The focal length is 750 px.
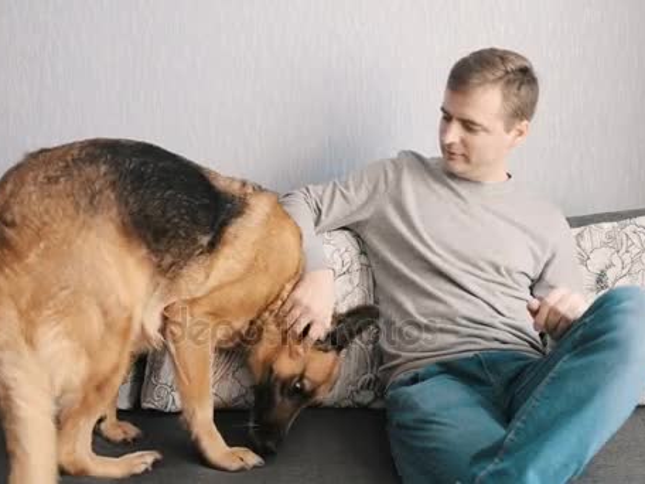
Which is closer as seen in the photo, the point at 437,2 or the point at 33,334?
the point at 33,334

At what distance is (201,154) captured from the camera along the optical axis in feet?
8.62

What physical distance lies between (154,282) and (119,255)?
0.44 feet

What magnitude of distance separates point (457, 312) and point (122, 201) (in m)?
0.97

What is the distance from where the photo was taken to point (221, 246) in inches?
80.5

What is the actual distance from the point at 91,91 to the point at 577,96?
1706 millimetres

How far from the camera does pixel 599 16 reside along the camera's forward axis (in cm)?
263

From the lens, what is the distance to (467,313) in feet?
6.98

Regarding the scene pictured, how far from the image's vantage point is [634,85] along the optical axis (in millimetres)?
2679

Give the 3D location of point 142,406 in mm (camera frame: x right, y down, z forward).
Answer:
(-558, 510, 2297)

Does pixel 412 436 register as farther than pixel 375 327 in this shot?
No

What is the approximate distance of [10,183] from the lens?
6.10 feet

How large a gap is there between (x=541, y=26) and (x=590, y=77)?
10.0 inches

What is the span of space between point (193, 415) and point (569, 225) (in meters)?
1.33

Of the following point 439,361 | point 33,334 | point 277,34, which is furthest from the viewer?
point 277,34

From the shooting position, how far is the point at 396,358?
2162mm

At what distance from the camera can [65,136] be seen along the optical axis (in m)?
2.58

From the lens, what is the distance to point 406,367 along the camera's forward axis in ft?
6.96

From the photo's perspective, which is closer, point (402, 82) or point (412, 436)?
point (412, 436)

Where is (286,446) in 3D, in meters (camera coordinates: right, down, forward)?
(-0.10, 0.57, 2.10)

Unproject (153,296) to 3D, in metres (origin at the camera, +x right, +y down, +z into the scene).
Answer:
(-0.45, 0.14, 1.98)

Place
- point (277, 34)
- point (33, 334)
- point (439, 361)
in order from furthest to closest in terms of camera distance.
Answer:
point (277, 34) → point (439, 361) → point (33, 334)

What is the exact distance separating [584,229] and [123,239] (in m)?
1.46
